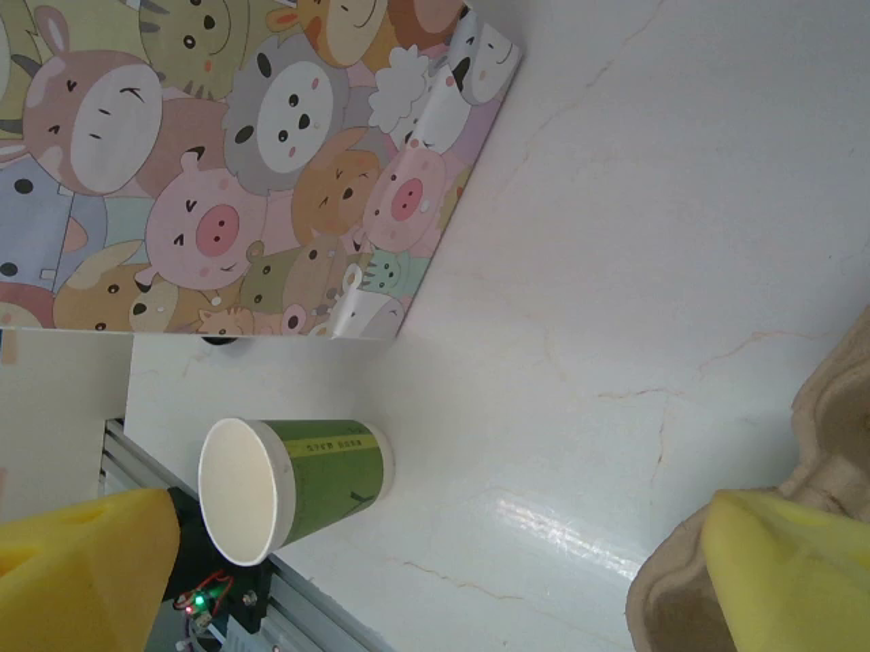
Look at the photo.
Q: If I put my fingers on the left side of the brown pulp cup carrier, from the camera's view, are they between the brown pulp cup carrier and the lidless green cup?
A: yes
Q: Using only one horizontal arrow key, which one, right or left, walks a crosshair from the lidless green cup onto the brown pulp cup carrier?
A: right
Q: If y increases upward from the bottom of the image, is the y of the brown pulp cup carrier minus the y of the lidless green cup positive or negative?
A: negative
